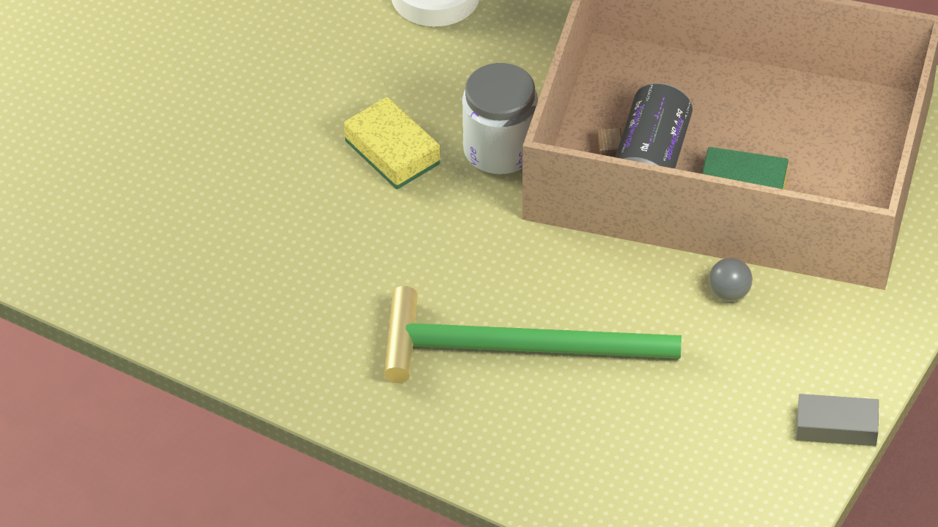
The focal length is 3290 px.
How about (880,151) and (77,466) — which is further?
(77,466)

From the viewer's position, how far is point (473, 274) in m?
3.54

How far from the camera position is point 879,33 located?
3647 mm

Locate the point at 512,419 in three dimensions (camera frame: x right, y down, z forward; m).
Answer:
(0.045, 0.161, 3.413)

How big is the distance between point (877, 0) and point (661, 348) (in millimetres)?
1758

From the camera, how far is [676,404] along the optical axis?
342.3cm

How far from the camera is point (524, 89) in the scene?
3573 millimetres

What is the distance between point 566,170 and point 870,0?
1.68 meters

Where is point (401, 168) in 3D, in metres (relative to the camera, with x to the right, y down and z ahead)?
(-0.074, -0.104, 3.598)

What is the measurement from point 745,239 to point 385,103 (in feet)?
1.44

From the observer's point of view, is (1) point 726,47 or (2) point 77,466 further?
(2) point 77,466

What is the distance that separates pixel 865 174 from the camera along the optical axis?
3622mm

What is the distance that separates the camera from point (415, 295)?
3.50 metres

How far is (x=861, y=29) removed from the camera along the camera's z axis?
3.65 m

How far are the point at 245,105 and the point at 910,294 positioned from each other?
77.5 cm

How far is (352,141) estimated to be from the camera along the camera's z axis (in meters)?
3.65
